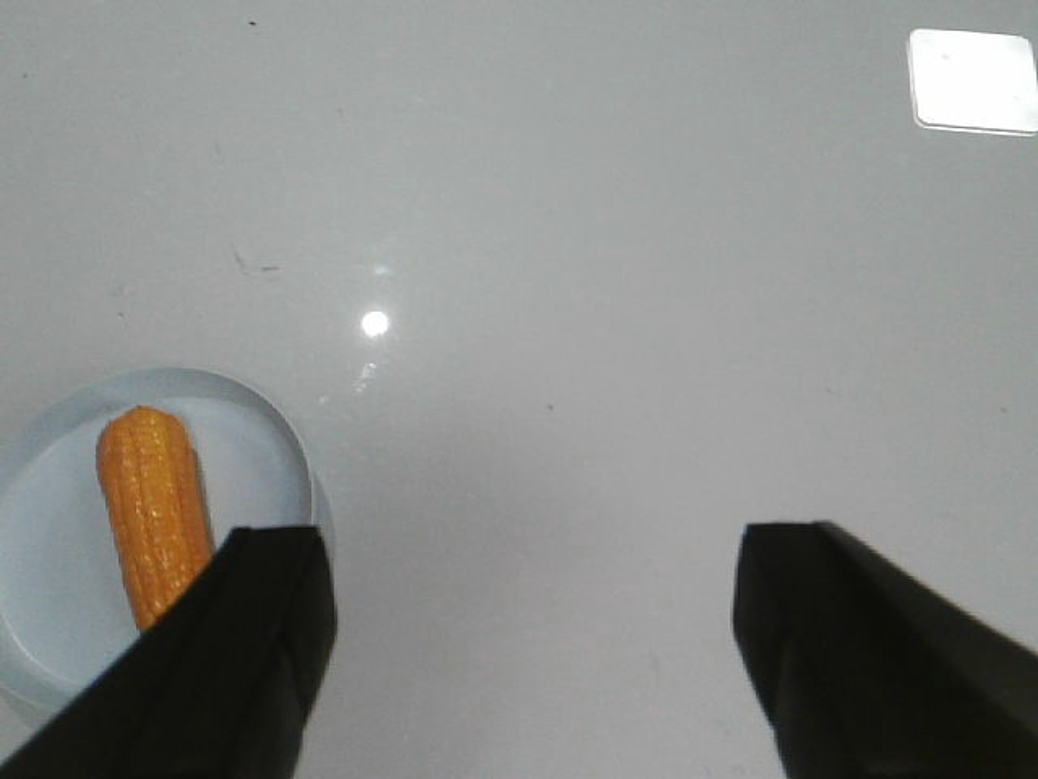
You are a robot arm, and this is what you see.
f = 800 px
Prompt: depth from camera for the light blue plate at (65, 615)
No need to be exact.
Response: 416 mm

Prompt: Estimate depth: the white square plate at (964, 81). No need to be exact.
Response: 574 mm

